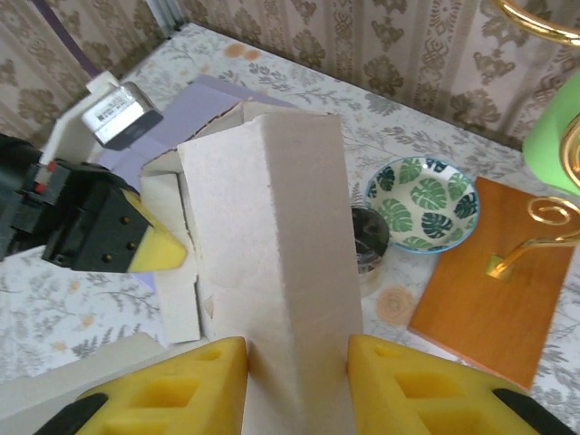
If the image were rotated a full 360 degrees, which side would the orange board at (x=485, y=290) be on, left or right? right
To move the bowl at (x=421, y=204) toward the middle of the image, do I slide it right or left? left
